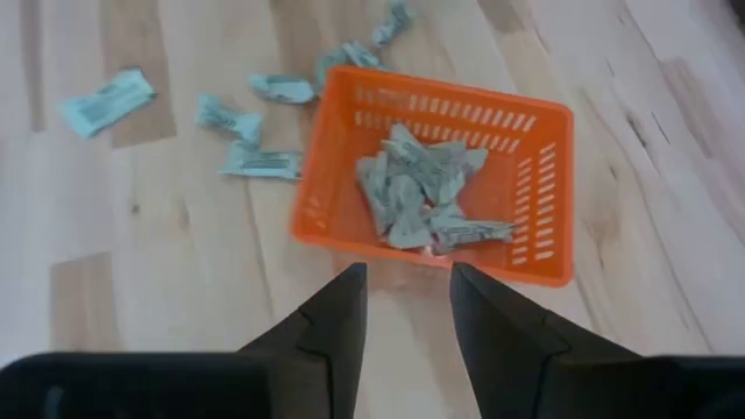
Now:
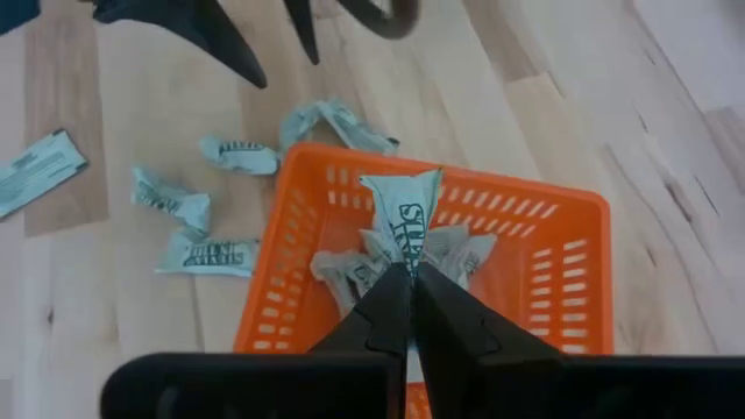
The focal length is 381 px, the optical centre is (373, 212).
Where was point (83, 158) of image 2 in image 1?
[153, 90]
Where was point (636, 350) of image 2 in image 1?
[597, 242]
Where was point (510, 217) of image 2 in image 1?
[499, 131]
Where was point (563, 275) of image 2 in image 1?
[539, 176]
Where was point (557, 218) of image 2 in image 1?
[534, 129]
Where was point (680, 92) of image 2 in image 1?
[643, 46]
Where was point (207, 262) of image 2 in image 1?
[260, 166]
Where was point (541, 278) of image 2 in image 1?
[523, 183]
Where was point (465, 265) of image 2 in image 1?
[462, 172]
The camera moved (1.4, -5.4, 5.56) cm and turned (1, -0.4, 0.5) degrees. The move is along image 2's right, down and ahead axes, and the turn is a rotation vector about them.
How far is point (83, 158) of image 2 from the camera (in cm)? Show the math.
Same point in image 1: (153, 90)
Lens distortion: small
Corrected for the turn = (153, 90) rotated by (-1, 0.4, -0.5) degrees = (157, 100)
Shift in x = 157 - 83 = 74 px
Pixels from centre = 157 - 373 = -216 px
Depth = (focal length * move right - pixels from centre * move ahead) / shift = (381 * 1.4 - (-216) * 5.56) / 74 = (533.4 - (-1200.96)) / 74 = 1734.36 / 74 = 23.4 cm
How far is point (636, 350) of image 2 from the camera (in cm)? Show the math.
Same point in image 1: (597, 242)
Lens distortion: small
Corrected for the turn = (597, 242) rotated by (-1, 0.4, -0.5) degrees = (601, 247)
Shift in y = 247 - 350 = -103 px
Pixels from centre = 247 - 212 = 35 px
Depth = (focal length * move down - pixels from centre * move ahead) / shift = (381 * (-5.4) - 35 * 5.56) / (-103) = (-2057.4 - 194.6) / (-103) = -2252 / (-103) = 21.9 cm
